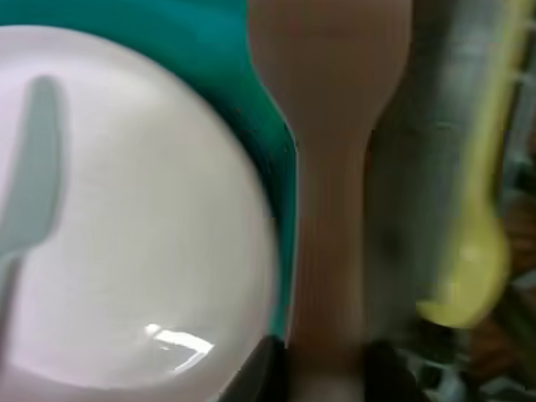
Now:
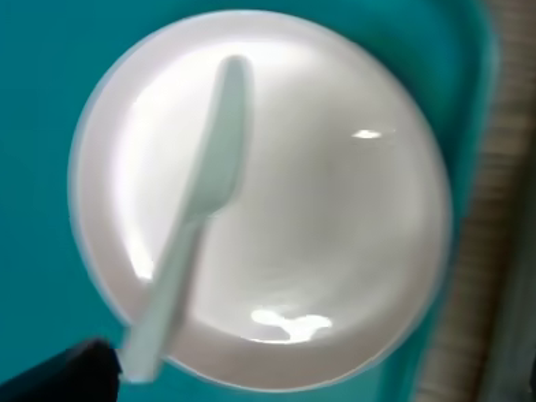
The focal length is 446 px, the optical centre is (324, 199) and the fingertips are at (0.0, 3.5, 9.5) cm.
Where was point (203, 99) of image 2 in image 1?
[8, 122]
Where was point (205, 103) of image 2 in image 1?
[12, 128]
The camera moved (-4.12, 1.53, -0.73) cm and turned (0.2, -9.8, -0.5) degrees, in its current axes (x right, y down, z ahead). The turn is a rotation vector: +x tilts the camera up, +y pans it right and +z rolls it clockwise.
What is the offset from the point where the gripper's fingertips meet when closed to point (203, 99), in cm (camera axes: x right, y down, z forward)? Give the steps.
In image 1: (8, 122)
Lens distortion: small
With the camera's turn undone = (8, 122) rotated by (-0.2, 9.8, 0.5) degrees = (112, 129)
Shift in x = 112 − 203 = -91 px
Pixels from centre = 112 − 324 = -212 px
Depth = (focal length × move right − pixels from centre × move ahead) ÷ shift = (446 × (-4.12) − (-212) × (-0.73)) ÷ (-91) = (-1837.52 − 154.76) ÷ (-91) = -1992.28 ÷ (-91) = 21.9 cm
Right of the camera = (x − centre x) × depth ÷ focal length = (203 − 324) × 21.9 ÷ 446 = -5.9 cm
Down from the camera = (y − centre y) × depth ÷ focal length = (99 − 199) × 21.9 ÷ 446 = -4.9 cm
From the fingertips = (right, down, depth) − fingertips = (-5.9, -4.9, 21.9) − (0.0, 3.5, 9.5) = (-5.9, -8.4, 12.4) cm
Between the fingers? no
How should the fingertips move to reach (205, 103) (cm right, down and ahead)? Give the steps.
In image 1: (12, 128)
Lens distortion: small
With the camera's turn undone = (12, 128) rotated by (-0.2, 9.8, 0.5) degrees = (115, 134)
Shift in x = 115 − 205 = -90 px
Pixels from centre = 115 − 324 = -209 px
Depth = (focal length × move right − pixels from centre × move ahead) ÷ shift = (446 × (-4.12) − (-209) × (-0.73)) ÷ (-90) = (-1837.52 − 152.57) ÷ (-90) = -1990.09 ÷ (-90) = 22.1 cm
Right of the camera = (x − centre x) × depth ÷ focal length = (205 − 324) × 22.1 ÷ 446 = -5.9 cm
Down from the camera = (y − centre y) × depth ÷ focal length = (103 − 199) × 22.1 ÷ 446 = -4.8 cm
From the fingertips = (right, down, depth) − fingertips = (-5.9, -4.8, 22.1) − (0.0, 3.5, 9.5) = (-5.9, -8.3, 12.6) cm
Between the fingers? no
